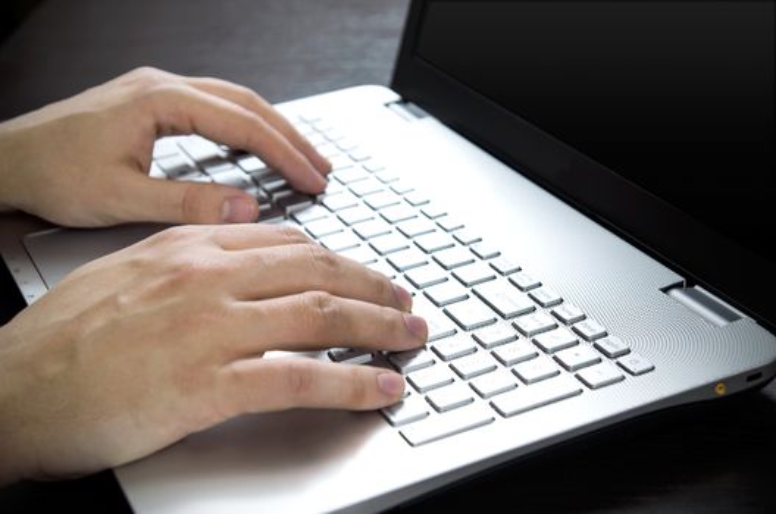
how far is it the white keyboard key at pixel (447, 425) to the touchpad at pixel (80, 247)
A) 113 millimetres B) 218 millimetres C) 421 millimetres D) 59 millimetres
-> B
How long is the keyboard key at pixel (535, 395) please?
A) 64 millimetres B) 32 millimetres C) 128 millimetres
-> B
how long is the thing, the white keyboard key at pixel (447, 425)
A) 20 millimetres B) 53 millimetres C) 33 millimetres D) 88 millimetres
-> C
